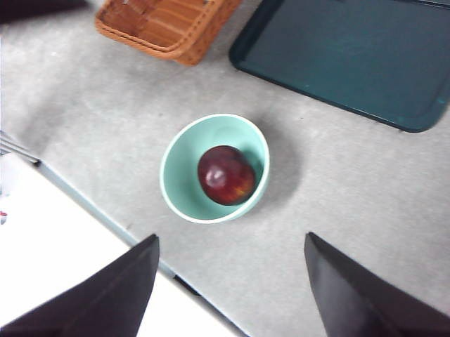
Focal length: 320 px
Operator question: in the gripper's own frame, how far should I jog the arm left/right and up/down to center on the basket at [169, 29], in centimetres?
left by 9.3 and up by 9.3

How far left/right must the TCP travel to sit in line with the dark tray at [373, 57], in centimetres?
right by 16.1

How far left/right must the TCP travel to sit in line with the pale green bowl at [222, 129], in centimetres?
left by 1.0

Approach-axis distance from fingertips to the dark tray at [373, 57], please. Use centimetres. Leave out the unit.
27.7

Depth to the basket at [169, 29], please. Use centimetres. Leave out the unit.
48.8

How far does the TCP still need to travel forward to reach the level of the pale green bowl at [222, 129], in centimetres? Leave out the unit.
24.9

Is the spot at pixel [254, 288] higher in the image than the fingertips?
no

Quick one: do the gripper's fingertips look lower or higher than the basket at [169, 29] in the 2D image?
lower

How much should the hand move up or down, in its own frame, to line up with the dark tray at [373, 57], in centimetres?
up by 5.8

